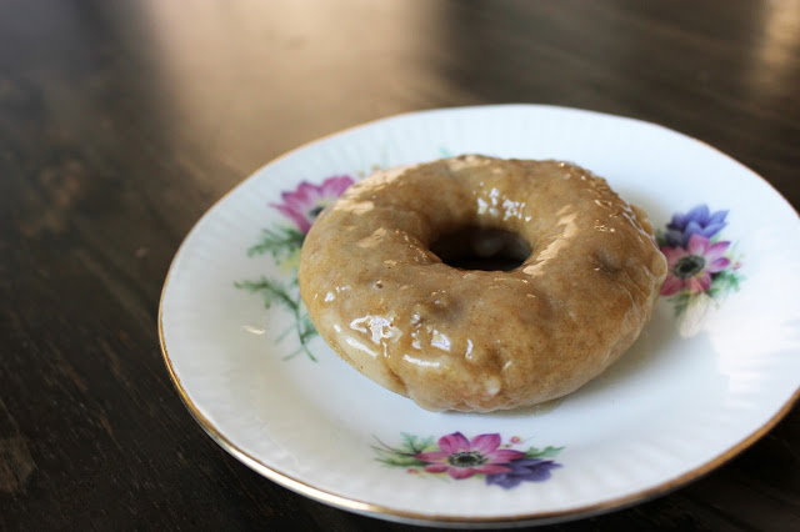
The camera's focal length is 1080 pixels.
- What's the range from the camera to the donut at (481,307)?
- ~230 mm
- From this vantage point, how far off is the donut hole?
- ~281 mm
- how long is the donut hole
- ~26 mm
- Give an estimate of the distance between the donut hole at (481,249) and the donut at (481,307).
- ~53 mm
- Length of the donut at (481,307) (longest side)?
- ~80 mm
